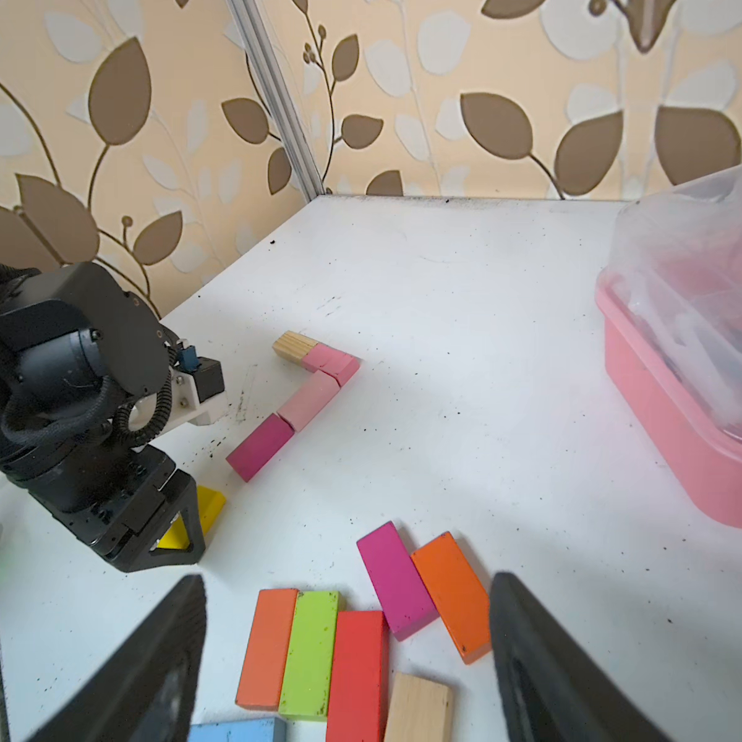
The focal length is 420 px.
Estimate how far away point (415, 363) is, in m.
0.412
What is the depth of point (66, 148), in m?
0.620
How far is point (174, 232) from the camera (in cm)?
75.4
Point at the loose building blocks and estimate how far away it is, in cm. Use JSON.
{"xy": [358, 669], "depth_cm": 23.4}
